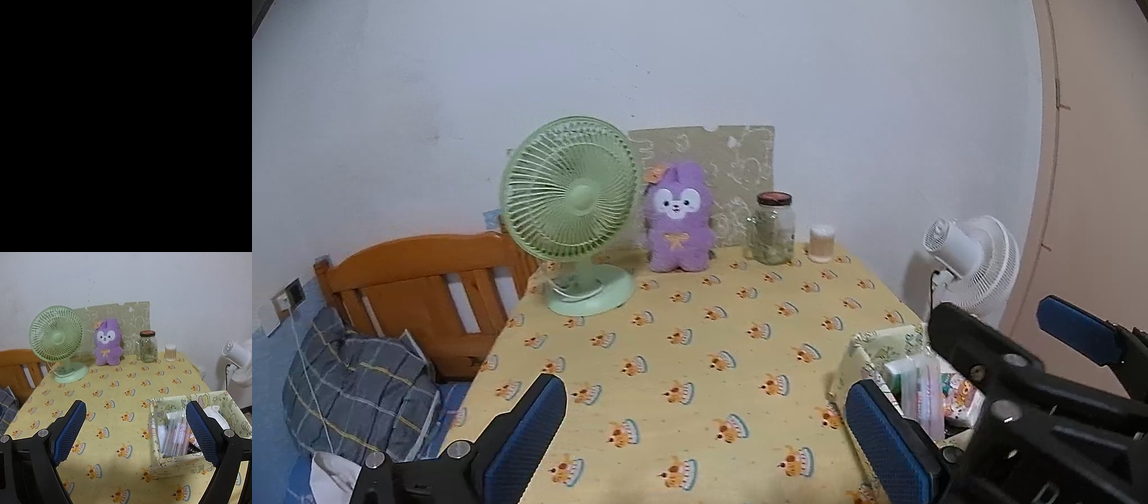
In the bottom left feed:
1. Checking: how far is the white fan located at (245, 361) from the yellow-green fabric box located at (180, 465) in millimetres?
Approximately 693mm.
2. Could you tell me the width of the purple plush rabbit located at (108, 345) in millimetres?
Approximately 123mm.
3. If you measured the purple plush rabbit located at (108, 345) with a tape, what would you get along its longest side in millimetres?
Approximately 225mm.
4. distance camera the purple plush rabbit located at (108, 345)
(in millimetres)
Approximately 668mm.
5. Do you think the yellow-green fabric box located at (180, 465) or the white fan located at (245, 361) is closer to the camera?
The yellow-green fabric box.
